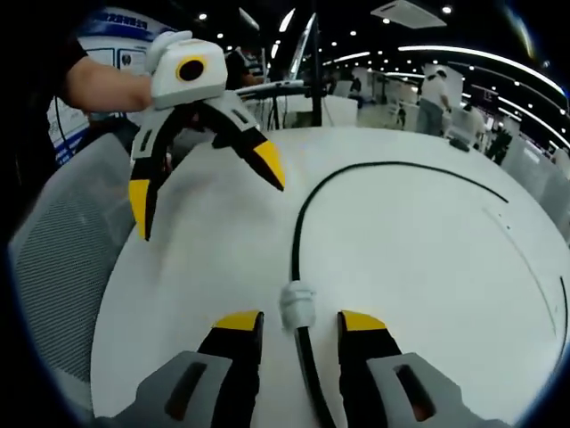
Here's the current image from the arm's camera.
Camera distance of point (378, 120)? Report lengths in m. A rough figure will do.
~3.85 metres

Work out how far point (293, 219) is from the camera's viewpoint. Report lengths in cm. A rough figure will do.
~21 centimetres

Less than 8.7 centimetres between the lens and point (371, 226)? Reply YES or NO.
NO

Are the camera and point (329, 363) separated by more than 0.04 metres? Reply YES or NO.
YES

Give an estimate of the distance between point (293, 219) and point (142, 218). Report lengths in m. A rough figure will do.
~0.15 metres

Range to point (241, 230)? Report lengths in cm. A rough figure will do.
~20 centimetres

